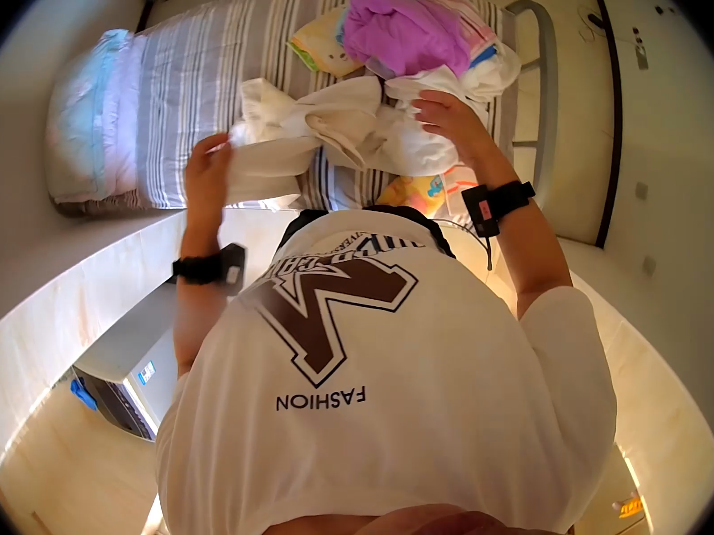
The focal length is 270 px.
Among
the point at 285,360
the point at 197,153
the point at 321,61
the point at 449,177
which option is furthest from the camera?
the point at 449,177

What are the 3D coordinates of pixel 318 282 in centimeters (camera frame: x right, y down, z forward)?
(-3.4, 1.3, 23.6)

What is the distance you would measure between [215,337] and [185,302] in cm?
11.6

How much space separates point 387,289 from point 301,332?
0.253 feet

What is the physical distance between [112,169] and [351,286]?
1056mm

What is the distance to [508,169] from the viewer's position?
310mm

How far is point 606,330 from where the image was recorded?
0.433 m

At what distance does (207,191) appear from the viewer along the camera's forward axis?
0.288m

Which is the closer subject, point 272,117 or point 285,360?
point 285,360

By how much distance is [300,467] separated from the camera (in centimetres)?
13.5

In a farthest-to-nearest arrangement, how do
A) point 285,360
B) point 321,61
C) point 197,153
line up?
1. point 321,61
2. point 197,153
3. point 285,360

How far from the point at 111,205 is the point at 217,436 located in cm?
112.3

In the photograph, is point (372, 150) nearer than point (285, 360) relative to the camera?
No

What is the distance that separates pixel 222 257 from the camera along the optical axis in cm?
31.9

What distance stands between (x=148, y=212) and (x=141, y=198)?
67 mm

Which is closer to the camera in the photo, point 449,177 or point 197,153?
point 197,153

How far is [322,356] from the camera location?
0.194 m

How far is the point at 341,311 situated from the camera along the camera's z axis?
0.213 metres

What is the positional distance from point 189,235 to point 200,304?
90 millimetres

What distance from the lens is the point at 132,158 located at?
68.5 centimetres

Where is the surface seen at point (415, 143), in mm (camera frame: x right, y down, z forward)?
(152, -325, 653)

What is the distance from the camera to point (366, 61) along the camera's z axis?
22.63 inches

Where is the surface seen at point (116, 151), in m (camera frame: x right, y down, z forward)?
(-0.856, -0.430, 0.621)
